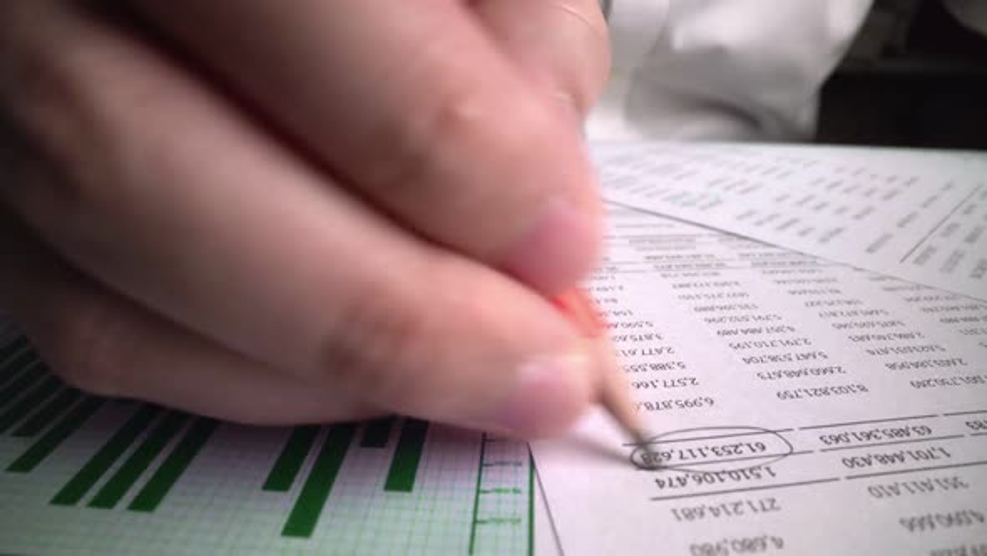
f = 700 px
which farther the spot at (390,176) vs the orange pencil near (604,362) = The orange pencil near (604,362).
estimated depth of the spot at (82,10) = 8 centimeters.
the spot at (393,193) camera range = 8 centimeters.
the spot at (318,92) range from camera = 8 centimeters.
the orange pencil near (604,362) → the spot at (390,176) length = 4 centimeters.
